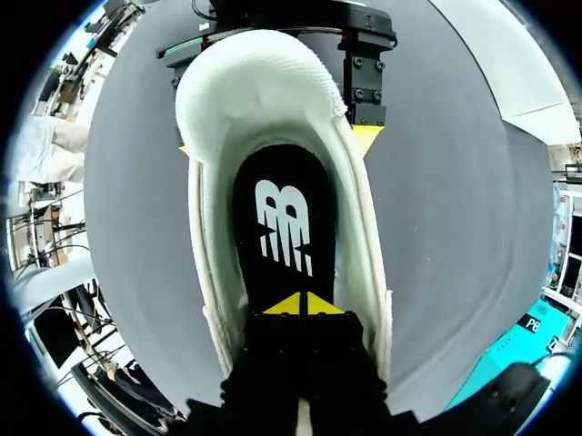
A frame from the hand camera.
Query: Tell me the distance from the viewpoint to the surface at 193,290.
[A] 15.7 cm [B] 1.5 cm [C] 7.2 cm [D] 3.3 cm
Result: [A]
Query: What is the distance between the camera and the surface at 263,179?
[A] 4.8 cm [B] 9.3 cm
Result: [B]
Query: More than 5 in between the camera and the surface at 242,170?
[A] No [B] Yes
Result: [A]
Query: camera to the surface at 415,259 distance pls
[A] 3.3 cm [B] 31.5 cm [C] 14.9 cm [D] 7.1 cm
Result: [C]
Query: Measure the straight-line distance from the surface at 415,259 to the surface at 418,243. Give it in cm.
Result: 1.4 cm
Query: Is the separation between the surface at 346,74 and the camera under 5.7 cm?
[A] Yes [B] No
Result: [B]
